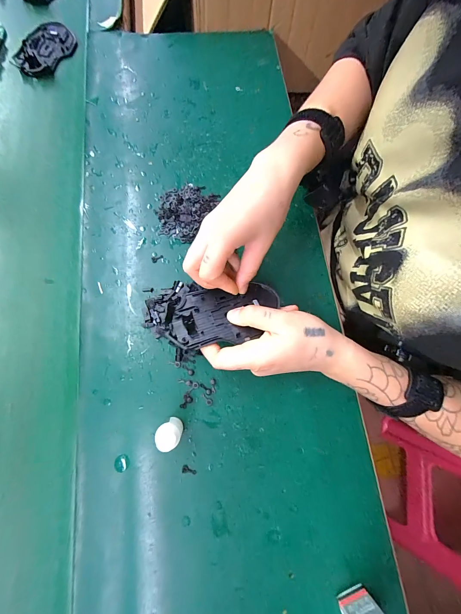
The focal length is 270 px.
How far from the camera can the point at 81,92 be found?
367 millimetres

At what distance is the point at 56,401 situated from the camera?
11.06 inches

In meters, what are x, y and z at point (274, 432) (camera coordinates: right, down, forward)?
(0.045, 0.131, 0.289)

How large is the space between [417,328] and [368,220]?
0.132m

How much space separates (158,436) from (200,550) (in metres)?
0.120

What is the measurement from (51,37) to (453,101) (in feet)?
1.828

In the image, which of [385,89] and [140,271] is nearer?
[385,89]

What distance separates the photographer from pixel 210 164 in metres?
0.359

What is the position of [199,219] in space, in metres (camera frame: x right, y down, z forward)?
(-0.040, -0.110, 0.329)

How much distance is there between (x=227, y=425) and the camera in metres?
0.286

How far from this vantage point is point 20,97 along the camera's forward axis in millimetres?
372

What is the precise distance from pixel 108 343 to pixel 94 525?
0.545 ft

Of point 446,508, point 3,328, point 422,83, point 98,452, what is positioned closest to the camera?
point 422,83

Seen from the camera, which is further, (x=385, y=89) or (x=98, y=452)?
(x=98, y=452)

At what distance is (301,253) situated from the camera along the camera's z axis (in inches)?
13.27

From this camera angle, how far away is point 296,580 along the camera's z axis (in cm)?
26.3

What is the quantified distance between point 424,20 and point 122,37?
1.436ft

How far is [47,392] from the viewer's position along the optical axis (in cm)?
28.3

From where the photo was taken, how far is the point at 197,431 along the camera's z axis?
0.924ft

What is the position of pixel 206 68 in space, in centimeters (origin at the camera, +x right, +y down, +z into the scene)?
(-3.8, -37.1, 39.6)

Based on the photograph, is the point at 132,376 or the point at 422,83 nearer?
the point at 422,83

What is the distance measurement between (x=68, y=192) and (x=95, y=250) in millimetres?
110

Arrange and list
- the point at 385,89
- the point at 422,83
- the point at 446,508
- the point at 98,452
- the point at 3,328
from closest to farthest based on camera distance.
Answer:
the point at 422,83, the point at 385,89, the point at 98,452, the point at 3,328, the point at 446,508
